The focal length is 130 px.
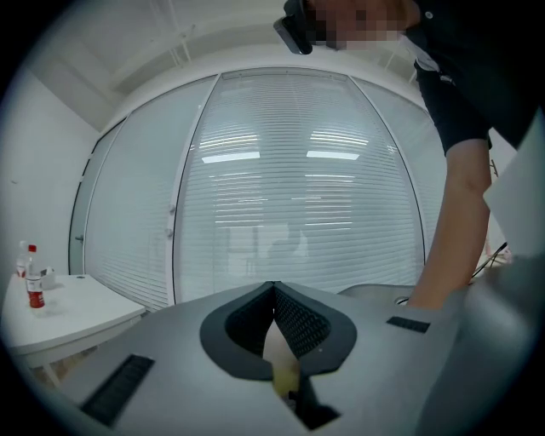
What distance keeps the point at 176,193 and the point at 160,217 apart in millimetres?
124

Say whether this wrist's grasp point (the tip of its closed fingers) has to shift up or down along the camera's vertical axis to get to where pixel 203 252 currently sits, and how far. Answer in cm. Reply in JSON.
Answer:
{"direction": "down", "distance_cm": 6.5}

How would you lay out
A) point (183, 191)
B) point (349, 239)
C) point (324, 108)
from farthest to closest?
point (324, 108) → point (183, 191) → point (349, 239)

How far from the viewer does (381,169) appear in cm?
46.6

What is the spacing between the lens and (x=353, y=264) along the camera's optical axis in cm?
39.6

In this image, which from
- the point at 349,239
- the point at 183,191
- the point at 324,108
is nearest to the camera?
the point at 349,239

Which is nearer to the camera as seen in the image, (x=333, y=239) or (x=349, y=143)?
(x=333, y=239)

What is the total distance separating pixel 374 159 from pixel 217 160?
70.6 centimetres

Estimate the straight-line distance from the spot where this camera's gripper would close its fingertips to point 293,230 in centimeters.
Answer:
32.4

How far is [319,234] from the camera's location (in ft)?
1.385

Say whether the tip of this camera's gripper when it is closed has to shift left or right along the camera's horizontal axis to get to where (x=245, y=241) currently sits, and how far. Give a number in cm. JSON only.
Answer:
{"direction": "left", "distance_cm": 10.3}

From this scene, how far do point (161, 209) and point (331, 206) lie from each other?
682mm

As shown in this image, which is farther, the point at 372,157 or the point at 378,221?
the point at 372,157

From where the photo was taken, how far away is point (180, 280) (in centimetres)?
39.8

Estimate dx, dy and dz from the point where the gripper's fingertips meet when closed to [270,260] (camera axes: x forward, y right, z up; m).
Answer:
(0.302, -0.019, -0.081)

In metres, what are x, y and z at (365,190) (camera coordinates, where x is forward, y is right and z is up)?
(0.448, 0.371, 0.118)

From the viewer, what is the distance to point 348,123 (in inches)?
20.64

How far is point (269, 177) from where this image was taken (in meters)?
0.469

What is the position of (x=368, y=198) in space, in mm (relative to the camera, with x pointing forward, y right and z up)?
(441, 376, 82)

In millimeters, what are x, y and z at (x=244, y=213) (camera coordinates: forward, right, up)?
(445, -101, 22)

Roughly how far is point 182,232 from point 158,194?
23.1cm

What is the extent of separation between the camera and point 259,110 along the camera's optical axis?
55.3cm

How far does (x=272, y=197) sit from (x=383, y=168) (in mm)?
542

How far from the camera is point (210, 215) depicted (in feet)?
1.463

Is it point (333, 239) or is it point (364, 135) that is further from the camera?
point (364, 135)

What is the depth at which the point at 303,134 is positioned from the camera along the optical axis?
1.665 ft

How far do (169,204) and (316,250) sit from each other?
23.50 inches
